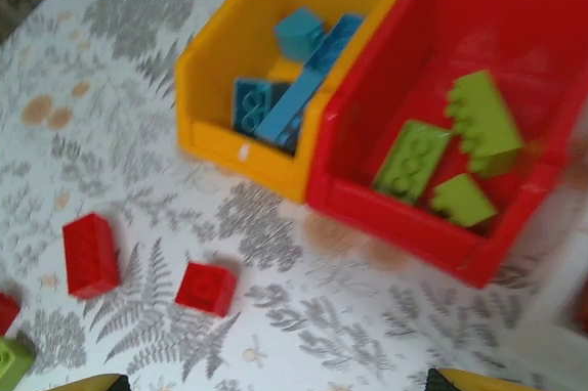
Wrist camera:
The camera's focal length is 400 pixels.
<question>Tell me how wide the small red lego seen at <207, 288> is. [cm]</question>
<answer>3.7 centimetres</answer>
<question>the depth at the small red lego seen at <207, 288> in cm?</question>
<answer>27.4 centimetres</answer>
